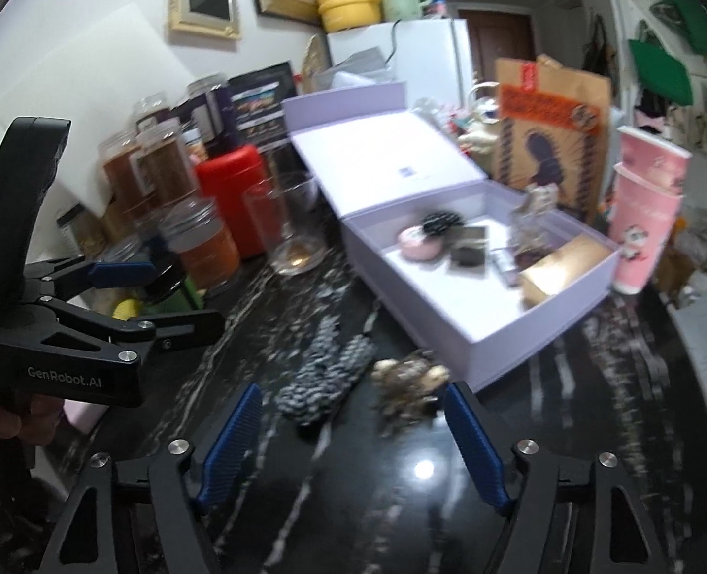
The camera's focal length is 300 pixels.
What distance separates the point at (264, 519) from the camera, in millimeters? 150 mm
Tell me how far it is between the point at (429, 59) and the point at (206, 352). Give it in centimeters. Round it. 112 cm
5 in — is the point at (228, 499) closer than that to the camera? no
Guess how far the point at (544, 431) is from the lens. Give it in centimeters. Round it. 17 cm
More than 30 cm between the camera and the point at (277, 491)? no
